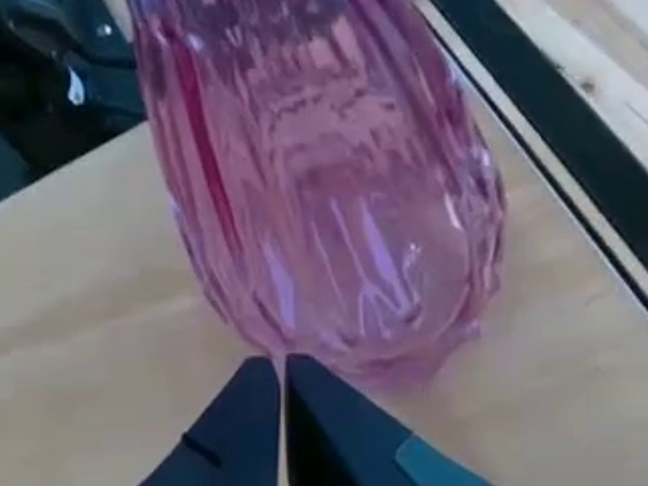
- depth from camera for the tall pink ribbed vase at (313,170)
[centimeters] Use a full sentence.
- As far as I can tell, the tall pink ribbed vase at (313,170) is 16.2 centimeters from the camera.
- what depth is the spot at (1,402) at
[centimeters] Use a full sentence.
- From the viewpoint of this photo, the spot at (1,402) is 17.7 centimeters away.
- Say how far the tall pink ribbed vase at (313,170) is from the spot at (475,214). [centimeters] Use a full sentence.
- The distance of the tall pink ribbed vase at (313,170) from the spot at (475,214) is about 4.0 centimeters.
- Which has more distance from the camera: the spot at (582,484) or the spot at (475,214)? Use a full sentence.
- When the spot at (475,214) and the spot at (582,484) are compared by camera distance, the farther is the spot at (475,214).
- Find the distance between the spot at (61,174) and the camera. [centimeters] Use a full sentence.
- From where the picture was taken, the spot at (61,174) is about 21.1 centimeters away.
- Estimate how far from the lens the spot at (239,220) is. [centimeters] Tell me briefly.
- The scene depth at the spot at (239,220) is 15.6 centimeters.
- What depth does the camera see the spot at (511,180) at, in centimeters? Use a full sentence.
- Seen from the camera, the spot at (511,180) lies at a depth of 17.5 centimeters.
